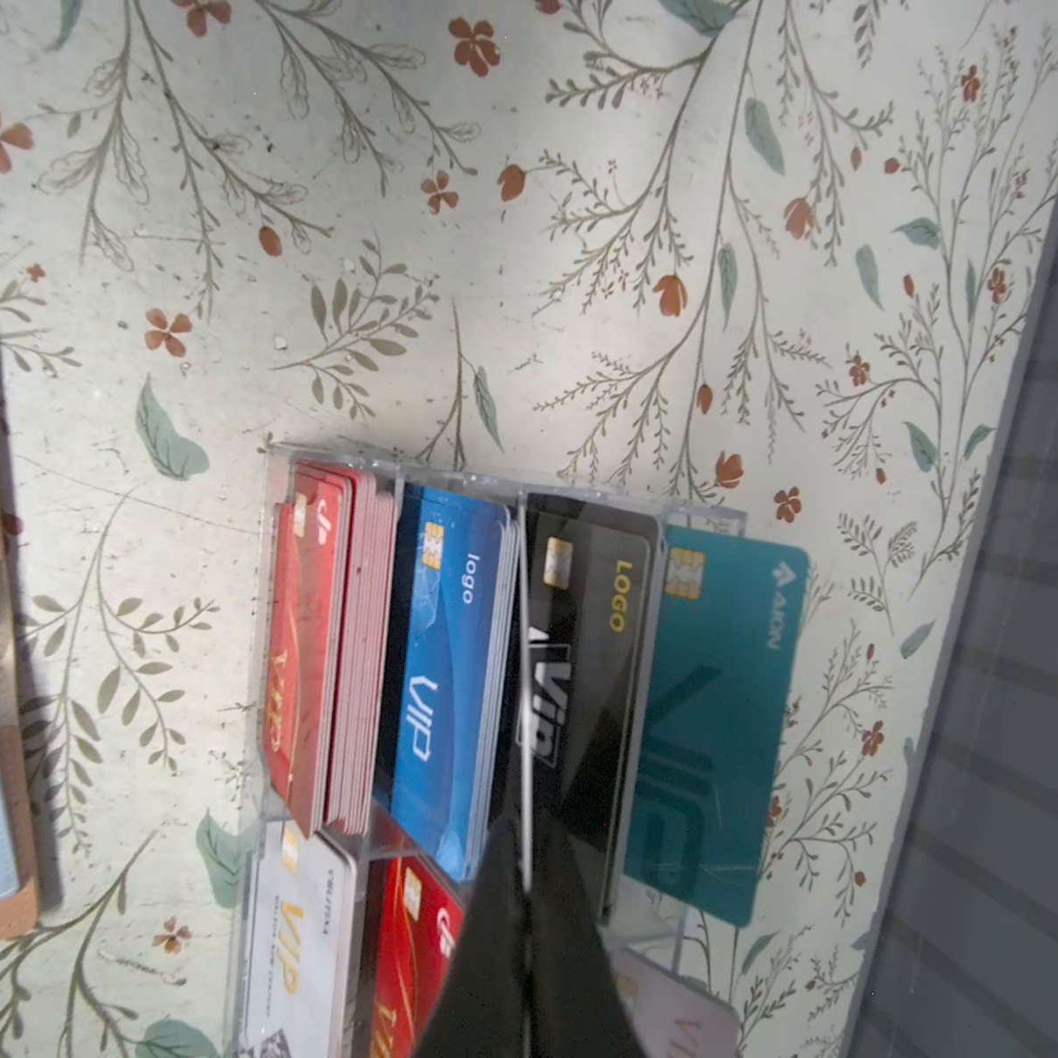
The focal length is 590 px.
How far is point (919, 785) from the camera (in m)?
0.384
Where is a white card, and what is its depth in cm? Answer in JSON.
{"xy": [294, 936], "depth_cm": 17.4}
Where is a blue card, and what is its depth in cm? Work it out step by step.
Location: (449, 641)
Opposite edges: (436, 863), (471, 498)
Span in pixels = √((471 − 436)² + (863 − 498)²) = 367 px
Real span ≈ 8.9 cm
Depth = focal length × real span / span in pixels = 590 × 8.9 / 367 = 14.3 cm
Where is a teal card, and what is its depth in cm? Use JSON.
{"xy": [713, 716], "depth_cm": 14.1}
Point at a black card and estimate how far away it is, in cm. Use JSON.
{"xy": [594, 623], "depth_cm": 14.0}
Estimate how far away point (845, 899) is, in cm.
33.7
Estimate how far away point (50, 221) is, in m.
0.157
